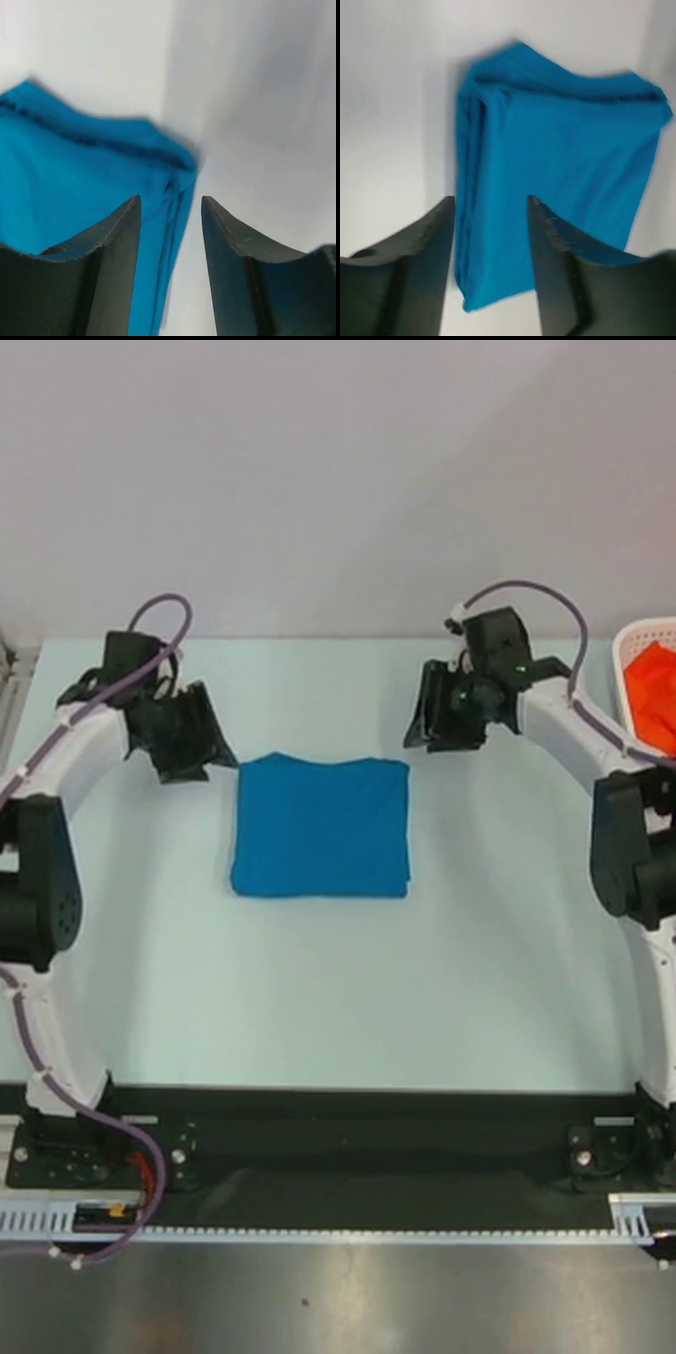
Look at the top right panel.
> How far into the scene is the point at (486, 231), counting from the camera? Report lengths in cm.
22.0 cm.
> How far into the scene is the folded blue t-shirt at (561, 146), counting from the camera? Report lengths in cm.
23.5 cm.
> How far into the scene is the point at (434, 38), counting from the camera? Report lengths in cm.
17.8 cm.
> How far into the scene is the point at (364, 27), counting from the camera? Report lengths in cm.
15.7 cm.
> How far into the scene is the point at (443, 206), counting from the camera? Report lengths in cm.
12.3 cm.
